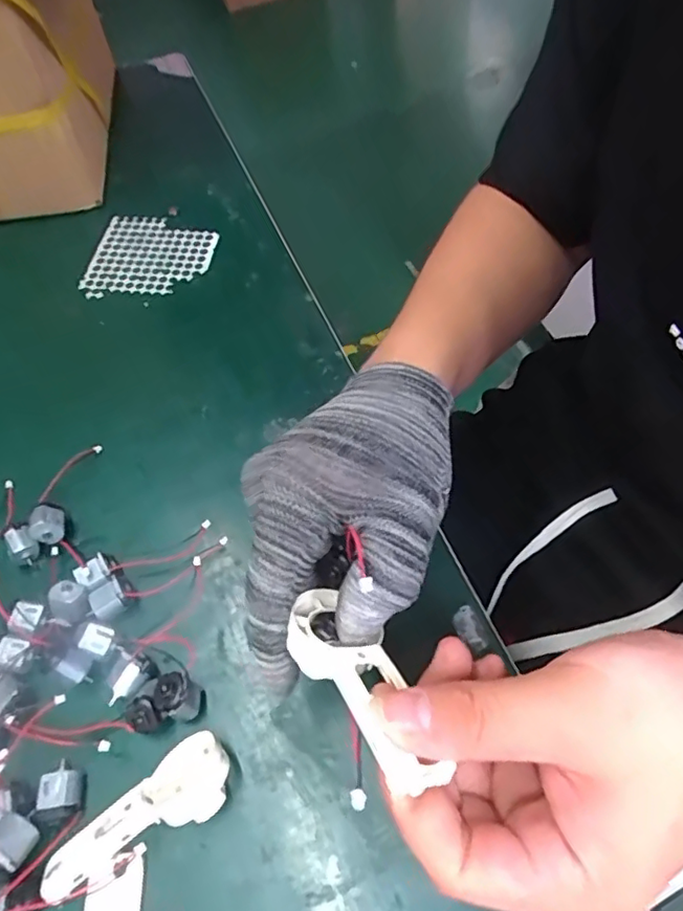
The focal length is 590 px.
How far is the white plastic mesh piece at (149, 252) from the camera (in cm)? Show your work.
Endpoints: (91, 256), (214, 255)
Actual span ≈ 10.7 cm
Apparent span = √((214 − 91)² + (256 − 255)²) = 123 px
Distance from the camera = focal length × actual span ÷ apparent span = 590 × 10.7 ÷ 123 = 51.3 cm
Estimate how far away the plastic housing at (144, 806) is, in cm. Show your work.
Endpoints: (47, 905), (225, 749)
Actual span ≈ 11.4 cm
Apparent span = √((225 − 47)² + (905 − 749)²) = 237 px
Distance from the camera = focal length × actual span ÷ apparent span = 590 × 11.4 ÷ 237 = 28.4 cm
